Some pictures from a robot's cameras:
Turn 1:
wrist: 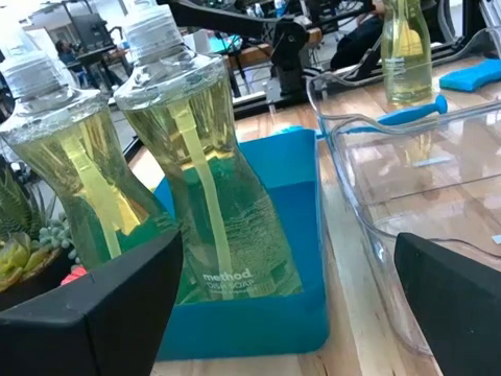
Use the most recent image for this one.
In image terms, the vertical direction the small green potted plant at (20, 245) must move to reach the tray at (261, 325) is down.
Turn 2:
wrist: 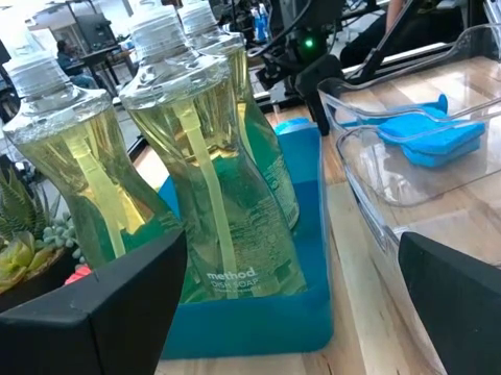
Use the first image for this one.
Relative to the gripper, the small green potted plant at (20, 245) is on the left.
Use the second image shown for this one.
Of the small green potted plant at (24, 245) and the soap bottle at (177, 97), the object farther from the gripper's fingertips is the small green potted plant.
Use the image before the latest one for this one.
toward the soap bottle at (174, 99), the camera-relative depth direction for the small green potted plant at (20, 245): closer
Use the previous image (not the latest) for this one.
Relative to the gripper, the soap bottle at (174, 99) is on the left.
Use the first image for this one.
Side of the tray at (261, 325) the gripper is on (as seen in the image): right
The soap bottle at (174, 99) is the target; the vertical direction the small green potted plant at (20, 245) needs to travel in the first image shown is up.
